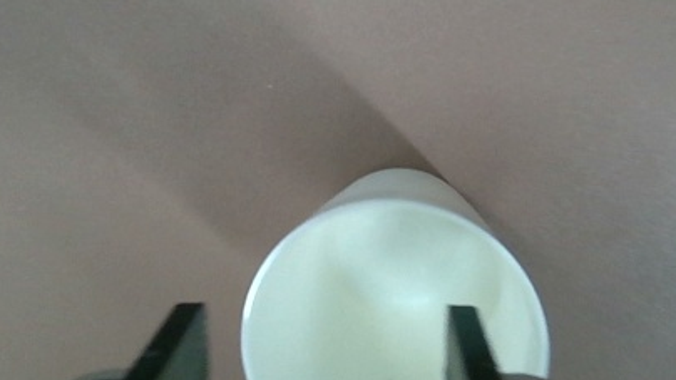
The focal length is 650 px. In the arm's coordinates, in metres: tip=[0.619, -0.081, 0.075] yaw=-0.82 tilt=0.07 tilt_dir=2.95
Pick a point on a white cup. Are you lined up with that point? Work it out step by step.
White cup: at (347, 305)
Spot straight below the gripper: (349, 252)
Error right in the picture ≈ 0.000 m
Error up in the picture ≈ -0.015 m
Picture right, in the arm's axes = (cos(yaw), sin(yaw)) = (cos(-0.82), sin(-0.82)) = (0.682, -0.731)
Picture up, in the arm's axes = (-sin(yaw), cos(yaw)) = (0.731, 0.682)
Move = error right × picture right + error up × picture up = 0.000 × (0.682, -0.731) + (-0.015) × (0.731, 0.682) = (-0.011, -0.010) m
New position = tip + move = (0.619, -0.081) + (-0.011, -0.010) = (0.608, -0.091) m
Length of the move = √((-0.011)² + (-0.010)²) = 0.015 m
Lined up (within 0.02 m)? 0.015 < 0.02, so yes
